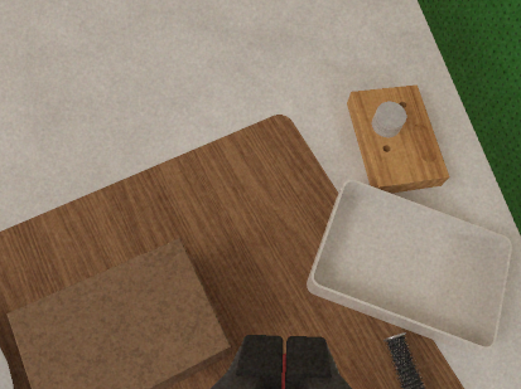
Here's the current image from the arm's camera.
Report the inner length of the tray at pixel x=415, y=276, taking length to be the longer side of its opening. 6in.
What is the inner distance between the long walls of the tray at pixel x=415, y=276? 4in.
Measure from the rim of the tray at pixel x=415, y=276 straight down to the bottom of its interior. 1in.
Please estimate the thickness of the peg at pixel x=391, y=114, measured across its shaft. 1in.
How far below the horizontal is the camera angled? 66°.
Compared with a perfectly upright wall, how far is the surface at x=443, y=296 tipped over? 90°.
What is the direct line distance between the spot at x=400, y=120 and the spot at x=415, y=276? 6in.
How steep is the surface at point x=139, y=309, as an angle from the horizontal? 0°.
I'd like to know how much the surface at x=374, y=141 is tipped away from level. 2°.
